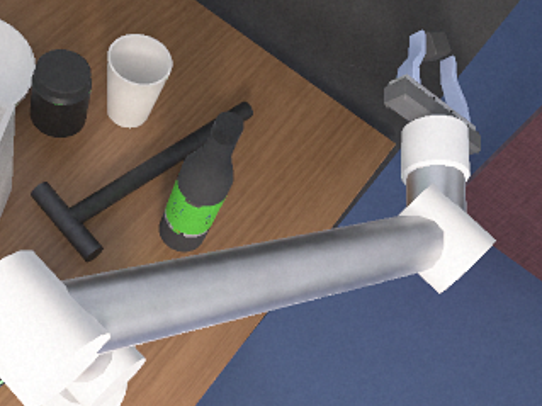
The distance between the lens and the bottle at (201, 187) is 34.0 inches.
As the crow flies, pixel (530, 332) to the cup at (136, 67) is 61.1 inches.
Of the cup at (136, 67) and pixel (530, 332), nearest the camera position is the cup at (136, 67).
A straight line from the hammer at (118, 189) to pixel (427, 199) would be 14.8 inches long.
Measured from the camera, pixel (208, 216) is 36.0 inches away.
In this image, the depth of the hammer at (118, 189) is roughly 38.2 inches.
